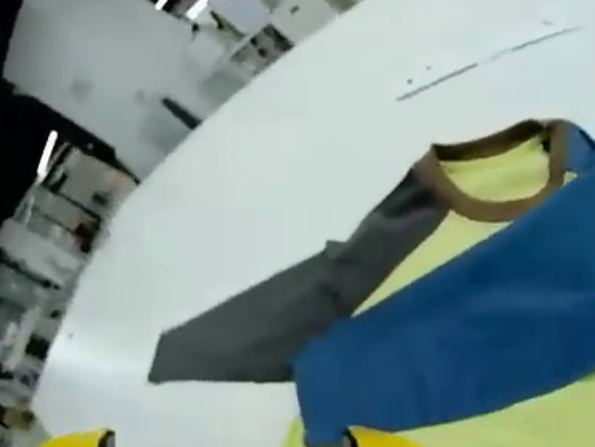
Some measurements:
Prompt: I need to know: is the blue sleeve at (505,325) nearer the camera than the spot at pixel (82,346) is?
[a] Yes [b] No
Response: [a]

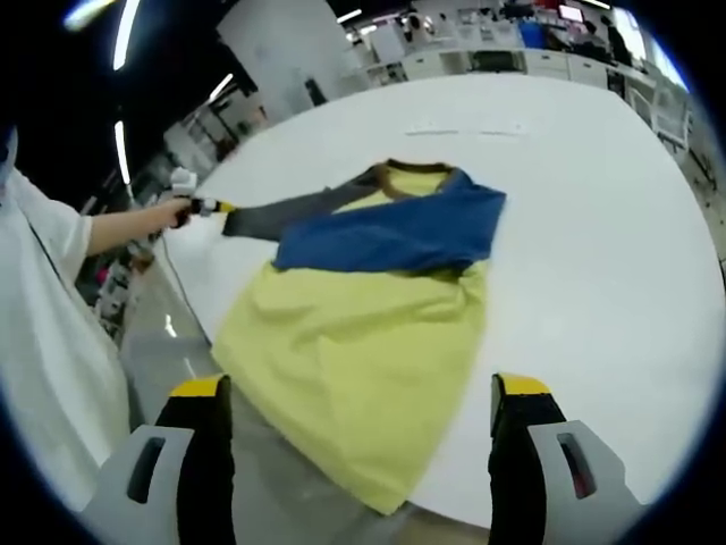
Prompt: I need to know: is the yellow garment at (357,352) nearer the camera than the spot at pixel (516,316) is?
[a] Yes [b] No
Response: [b]

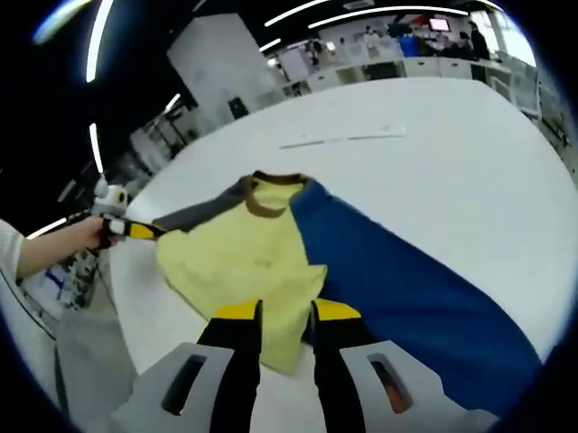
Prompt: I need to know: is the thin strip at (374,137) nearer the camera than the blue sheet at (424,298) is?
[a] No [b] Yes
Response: [a]

